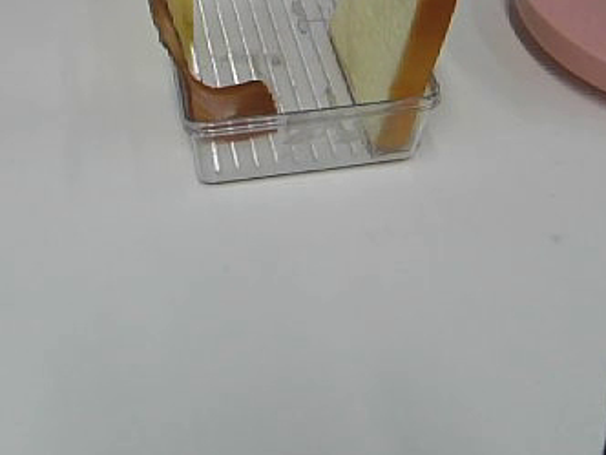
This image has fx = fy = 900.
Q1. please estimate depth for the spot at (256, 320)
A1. 16.7 inches

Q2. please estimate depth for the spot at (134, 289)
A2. 17.0 inches

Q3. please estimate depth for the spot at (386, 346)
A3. 16.6 inches

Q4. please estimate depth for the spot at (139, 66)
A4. 21.0 inches

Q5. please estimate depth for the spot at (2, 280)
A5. 16.9 inches

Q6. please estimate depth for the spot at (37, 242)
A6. 17.6 inches

